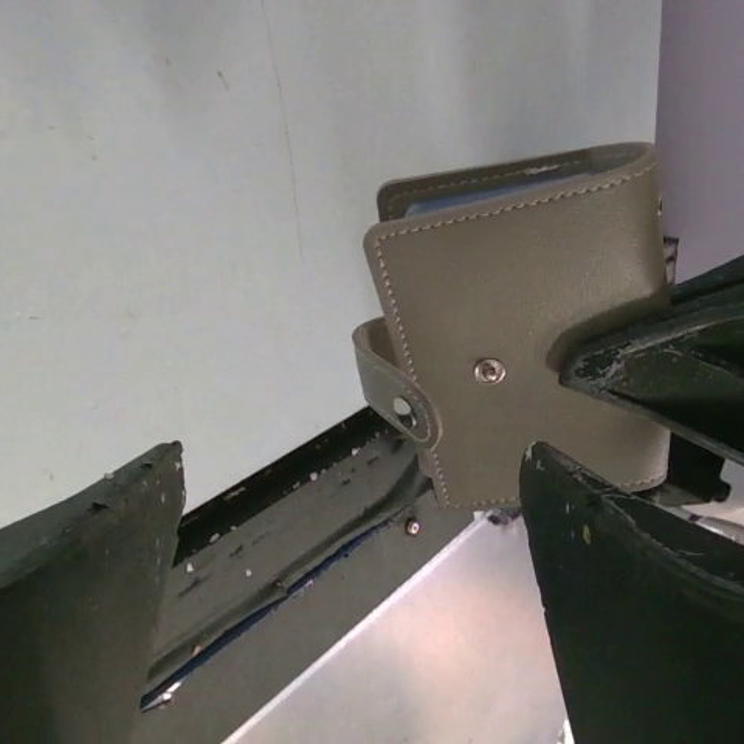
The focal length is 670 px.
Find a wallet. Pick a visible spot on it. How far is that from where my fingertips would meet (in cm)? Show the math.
Where the fingertips would meet: pixel (349, 458), depth ≈ 14.9 cm
Wallet: pixel (516, 341), depth ≈ 18.8 cm
Ahead = object depth − fingertip depth = 18.8 − 14.9 = 3.9 cm
Right of the fingertips ≈ 4.7 cm
Down from the fingertips ≈ -2.8 cm
Total distance = √(ahead² + right² + down²) = √(3.9² + 4.7² + (-2.8)²) = 6.7 cm
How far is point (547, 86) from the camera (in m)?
0.458
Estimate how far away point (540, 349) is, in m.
0.189
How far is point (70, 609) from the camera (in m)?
0.090
